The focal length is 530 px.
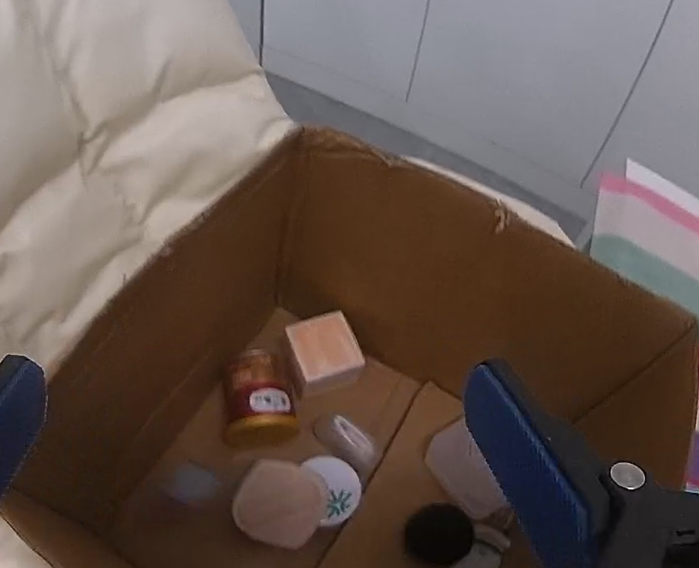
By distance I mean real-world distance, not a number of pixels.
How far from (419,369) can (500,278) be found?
14.4cm

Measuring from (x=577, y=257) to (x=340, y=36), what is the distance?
1042mm

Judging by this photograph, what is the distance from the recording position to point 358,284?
0.403 meters

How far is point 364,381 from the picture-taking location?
454mm

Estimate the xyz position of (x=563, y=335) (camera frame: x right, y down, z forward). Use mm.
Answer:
(148, 38, 340)

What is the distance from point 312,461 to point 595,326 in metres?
0.227

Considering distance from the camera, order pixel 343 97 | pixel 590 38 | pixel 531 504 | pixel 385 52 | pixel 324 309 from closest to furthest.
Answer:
pixel 531 504, pixel 324 309, pixel 590 38, pixel 385 52, pixel 343 97

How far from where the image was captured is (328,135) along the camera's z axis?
1.024 feet

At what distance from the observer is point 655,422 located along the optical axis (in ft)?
0.918

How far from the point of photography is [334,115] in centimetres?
128.0

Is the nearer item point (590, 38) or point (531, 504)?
point (531, 504)

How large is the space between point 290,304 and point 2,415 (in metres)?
0.388

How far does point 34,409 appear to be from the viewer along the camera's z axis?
9.4 cm

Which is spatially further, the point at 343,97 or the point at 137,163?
the point at 343,97

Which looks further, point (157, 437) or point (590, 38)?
point (590, 38)

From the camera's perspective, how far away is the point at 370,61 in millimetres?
1173

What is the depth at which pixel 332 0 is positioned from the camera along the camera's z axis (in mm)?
1084

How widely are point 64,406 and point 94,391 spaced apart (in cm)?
2.7

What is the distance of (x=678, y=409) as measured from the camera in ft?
0.860

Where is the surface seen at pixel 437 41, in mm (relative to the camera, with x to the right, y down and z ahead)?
(208, -515, 1048)

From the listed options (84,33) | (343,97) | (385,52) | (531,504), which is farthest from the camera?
(343,97)

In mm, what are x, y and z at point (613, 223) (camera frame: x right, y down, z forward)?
(315, -60, 564)

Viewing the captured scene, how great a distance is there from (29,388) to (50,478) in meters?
0.196
